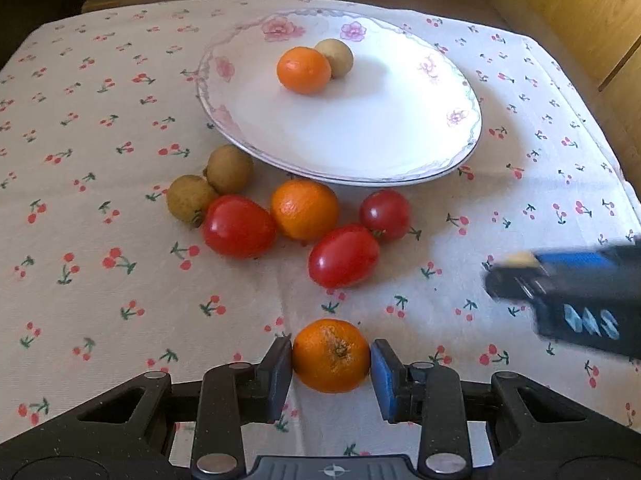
In the real world, how wide is the red tomato at (344, 258)?
A. 35 millimetres B. 13 millimetres C. 25 millimetres D. 18 millimetres
A
Work out how far the red tomato at (344, 258) is from the orange fruit at (330, 354).
A. 167 millimetres B. 289 millimetres C. 97 millimetres D. 56 millimetres
D
Depth reading at the red tomato at (344, 258)?
A. 181 millimetres B. 91 millimetres
A
the depth at the orange fruit at (330, 354)?
A. 94 millimetres B. 202 millimetres C. 138 millimetres D. 297 millimetres
C
In this picture, how far from the camera is the white floral-rimmed plate at (402, 120)?
A. 252 millimetres B. 1026 millimetres C. 509 millimetres D. 125 millimetres
A
